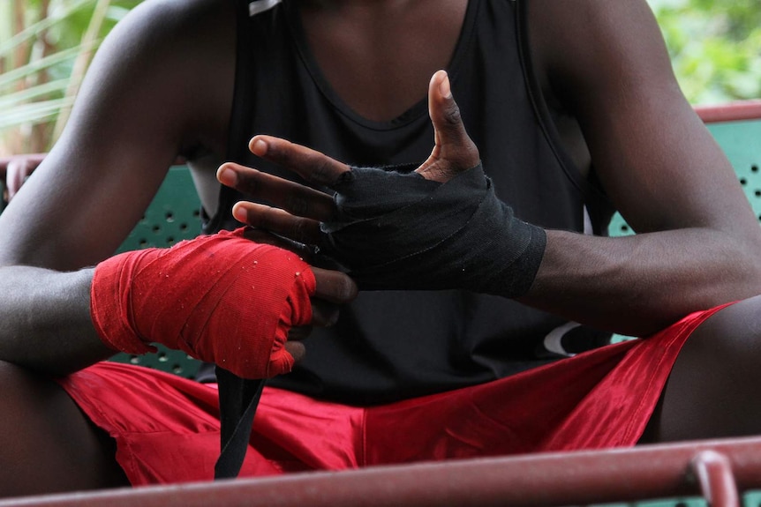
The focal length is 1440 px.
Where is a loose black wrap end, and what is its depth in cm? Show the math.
Position in the image: (235, 420)
Opposite edges: (229, 478), (239, 377)
Apparent size = √((239 - 229)² + (478 - 377)²) = 101 px
Physical size ≈ 7.6 cm
Distance from the camera = focal length × physical size / apparent size = 1440 × 7.6 / 101 = 108.4 cm
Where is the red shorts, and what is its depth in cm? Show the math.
Position in the image: (382, 432)
Opposite edges: (95, 423), (656, 397)
Apparent size = √((656 - 95)² + (423 - 397)²) = 562 px
Physical size ≈ 46.9 cm
Distance from the camera = focal length × physical size / apparent size = 1440 × 46.9 / 562 = 120.2 cm
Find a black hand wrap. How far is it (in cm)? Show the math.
Position in the image: (431, 234)
Opposite edges: (323, 222), (542, 254)
Apparent size = √((542 - 323)² + (254 - 222)²) = 221 px
Physical size ≈ 15.9 cm
Distance from the camera = focal length × physical size / apparent size = 1440 × 15.9 / 221 = 103.6 cm
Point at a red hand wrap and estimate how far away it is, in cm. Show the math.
Position in the image: (207, 301)
Opposite edges: (92, 295), (311, 306)
Apparent size = √((311 - 92)² + (306 - 295)²) = 219 px
Physical size ≈ 15.6 cm
Distance from the camera = focal length × physical size / apparent size = 1440 × 15.6 / 219 = 102.6 cm
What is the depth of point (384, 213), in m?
1.016
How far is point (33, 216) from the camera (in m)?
1.247
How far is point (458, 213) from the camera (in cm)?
103.0
